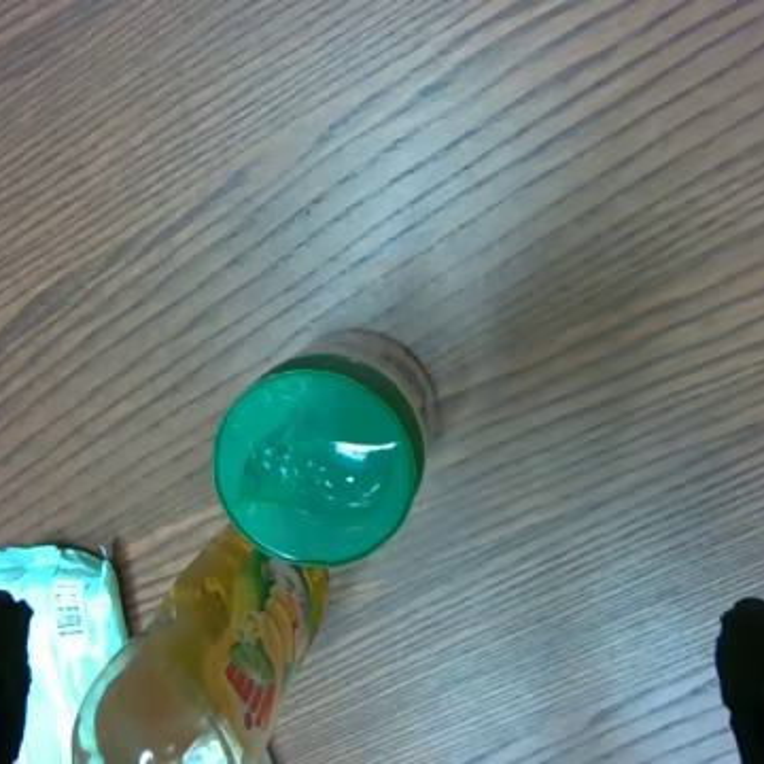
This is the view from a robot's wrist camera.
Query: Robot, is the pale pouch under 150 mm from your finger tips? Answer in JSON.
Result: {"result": false}
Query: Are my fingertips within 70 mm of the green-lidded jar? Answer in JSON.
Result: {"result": false}
